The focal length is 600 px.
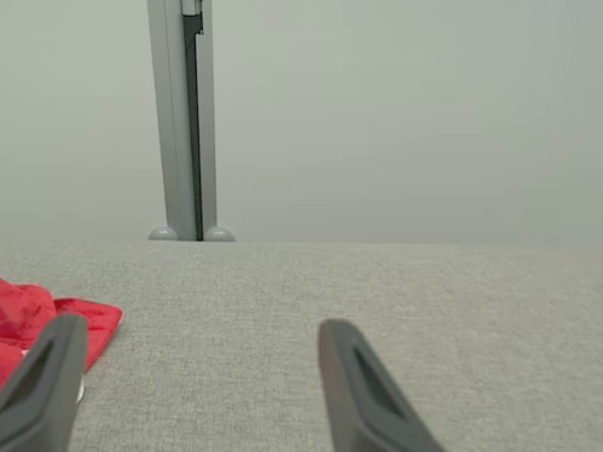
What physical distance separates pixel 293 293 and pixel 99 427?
150 mm

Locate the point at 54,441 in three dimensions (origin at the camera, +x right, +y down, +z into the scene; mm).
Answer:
(-35, 31, 77)

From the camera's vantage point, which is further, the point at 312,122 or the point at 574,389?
the point at 312,122

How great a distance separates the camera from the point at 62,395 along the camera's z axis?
8.2 centimetres

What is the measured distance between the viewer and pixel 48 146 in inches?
26.98

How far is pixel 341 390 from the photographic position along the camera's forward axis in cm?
9.1

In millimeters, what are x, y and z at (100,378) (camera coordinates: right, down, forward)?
(-94, 71, 264)

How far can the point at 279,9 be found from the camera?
634 mm

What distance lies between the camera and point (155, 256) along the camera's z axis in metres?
0.397

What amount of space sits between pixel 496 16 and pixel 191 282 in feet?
1.445

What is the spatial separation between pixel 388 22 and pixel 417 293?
1.206ft

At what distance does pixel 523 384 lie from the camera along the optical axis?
284 millimetres

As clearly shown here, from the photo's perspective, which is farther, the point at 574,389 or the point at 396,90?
the point at 396,90

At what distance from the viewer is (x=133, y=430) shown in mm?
235

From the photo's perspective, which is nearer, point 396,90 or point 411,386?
point 411,386

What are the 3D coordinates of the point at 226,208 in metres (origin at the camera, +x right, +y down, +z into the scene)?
(-0.092, -0.022, 0.725)

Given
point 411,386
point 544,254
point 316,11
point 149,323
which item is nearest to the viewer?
point 411,386

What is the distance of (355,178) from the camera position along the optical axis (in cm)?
70.5

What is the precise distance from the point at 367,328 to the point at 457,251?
0.449 feet

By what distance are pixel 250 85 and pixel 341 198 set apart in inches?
6.54

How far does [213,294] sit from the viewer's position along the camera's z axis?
1.139 ft

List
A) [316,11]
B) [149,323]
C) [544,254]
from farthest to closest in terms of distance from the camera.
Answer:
[316,11] → [544,254] → [149,323]

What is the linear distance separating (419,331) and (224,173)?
1.418ft
